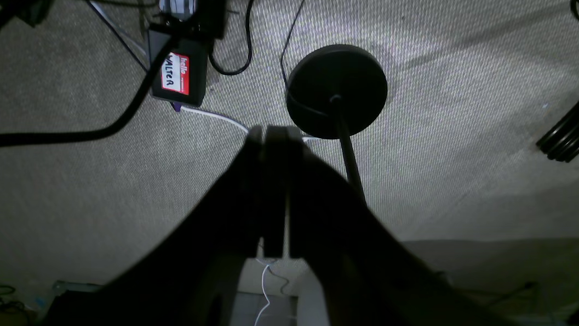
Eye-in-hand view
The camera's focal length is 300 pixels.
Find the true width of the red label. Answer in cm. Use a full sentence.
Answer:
The real width of the red label is roughly 4.9 cm.
